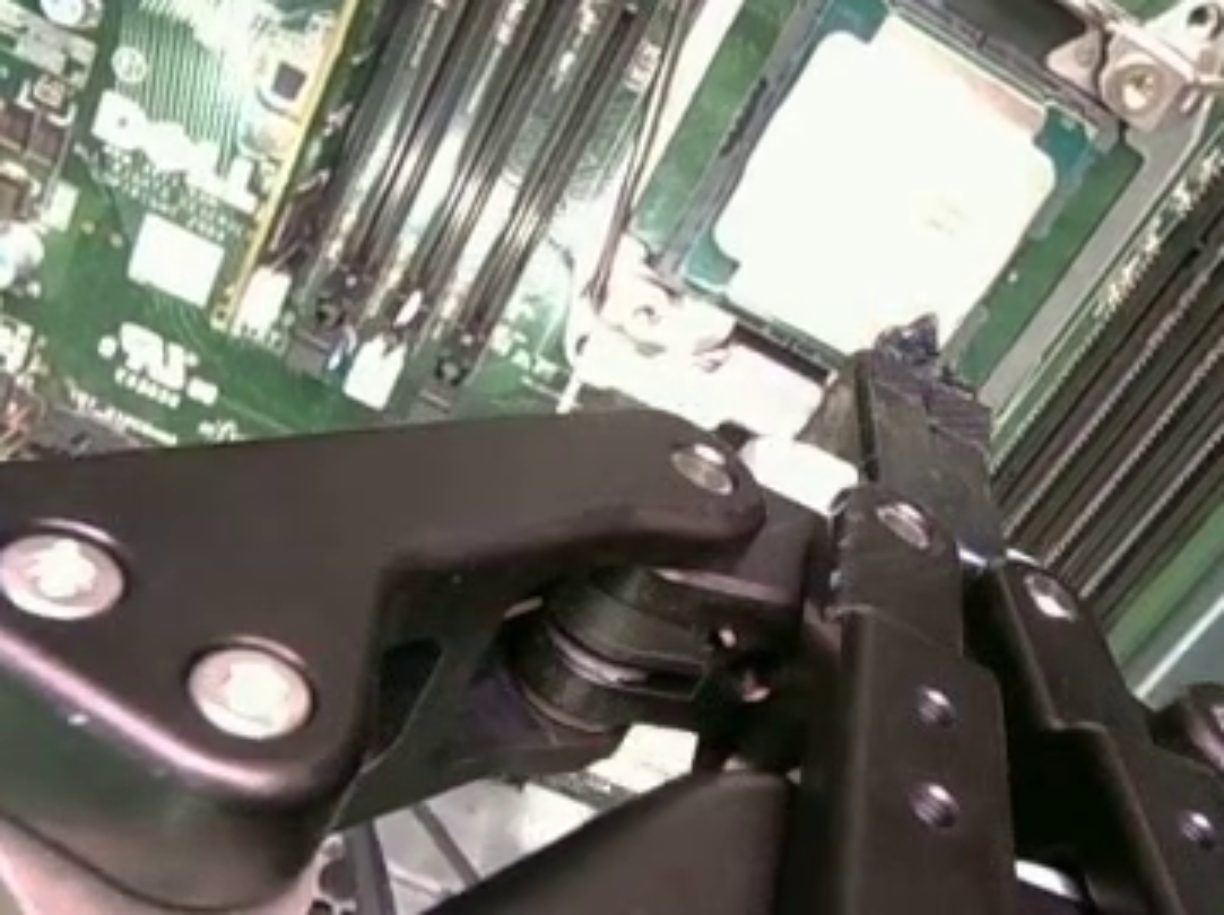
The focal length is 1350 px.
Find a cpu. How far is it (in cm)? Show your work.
Pixel: (886, 177)
Endpoints: (801, 326), (969, 68)
Apparent size = sqrt((969 - 801)^2 + (326 - 68)^2) = 308 px
Real size: about 4.7 cm
Distance from the camera = focal length * real size / apparent size = 1350 * 4.7 / 308 = 20.6 cm
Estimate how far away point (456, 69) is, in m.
0.201
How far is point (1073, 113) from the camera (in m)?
0.202
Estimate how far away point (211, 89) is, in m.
0.207
